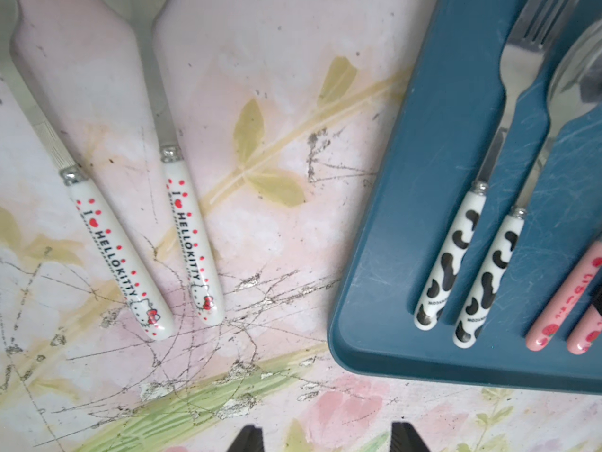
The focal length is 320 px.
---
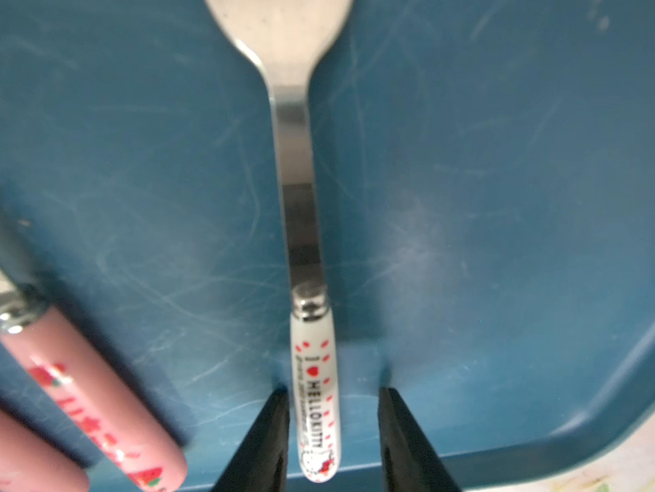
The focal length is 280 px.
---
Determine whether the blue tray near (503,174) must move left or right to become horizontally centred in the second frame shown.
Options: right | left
left
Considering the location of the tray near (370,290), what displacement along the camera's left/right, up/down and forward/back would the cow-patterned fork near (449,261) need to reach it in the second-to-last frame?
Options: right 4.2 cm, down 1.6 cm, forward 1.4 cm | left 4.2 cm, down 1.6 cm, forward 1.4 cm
left 4.2 cm, down 1.6 cm, forward 1.4 cm
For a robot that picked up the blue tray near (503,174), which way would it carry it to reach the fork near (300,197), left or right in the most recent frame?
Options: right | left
left
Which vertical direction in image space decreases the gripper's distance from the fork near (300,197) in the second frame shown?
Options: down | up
up
